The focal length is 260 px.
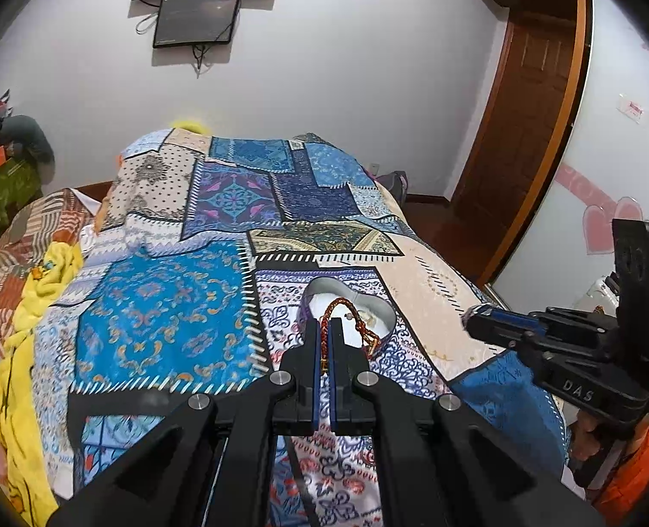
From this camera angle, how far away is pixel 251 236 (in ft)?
1.375

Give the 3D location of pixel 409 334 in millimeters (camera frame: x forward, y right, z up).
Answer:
(293, 101, -84)

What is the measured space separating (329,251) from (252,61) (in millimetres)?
1257

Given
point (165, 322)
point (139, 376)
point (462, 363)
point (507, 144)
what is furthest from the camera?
point (507, 144)

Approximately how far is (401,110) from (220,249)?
1.645 metres

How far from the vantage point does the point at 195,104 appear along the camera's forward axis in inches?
41.78

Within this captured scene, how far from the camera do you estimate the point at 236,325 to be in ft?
0.829

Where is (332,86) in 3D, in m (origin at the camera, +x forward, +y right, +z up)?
(1.257, 0.045, 1.008)

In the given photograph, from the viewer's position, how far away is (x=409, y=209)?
1.987 meters

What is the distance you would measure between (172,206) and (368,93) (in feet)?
4.580

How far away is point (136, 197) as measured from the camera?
415mm

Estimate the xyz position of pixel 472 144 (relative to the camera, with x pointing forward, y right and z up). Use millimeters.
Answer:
(1764, 1218, 981)

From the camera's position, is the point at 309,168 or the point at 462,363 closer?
the point at 462,363

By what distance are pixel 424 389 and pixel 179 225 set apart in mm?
477

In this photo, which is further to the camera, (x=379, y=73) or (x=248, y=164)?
(x=379, y=73)

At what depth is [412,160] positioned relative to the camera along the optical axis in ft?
5.932

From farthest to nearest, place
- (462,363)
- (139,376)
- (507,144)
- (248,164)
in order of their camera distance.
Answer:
(507,144) → (248,164) → (462,363) → (139,376)

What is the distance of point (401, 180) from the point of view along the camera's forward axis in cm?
160.4

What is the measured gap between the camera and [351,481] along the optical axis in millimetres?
150

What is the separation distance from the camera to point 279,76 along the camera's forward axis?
3.692 ft

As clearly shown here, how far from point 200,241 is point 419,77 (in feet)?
5.707

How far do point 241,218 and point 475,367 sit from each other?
472mm
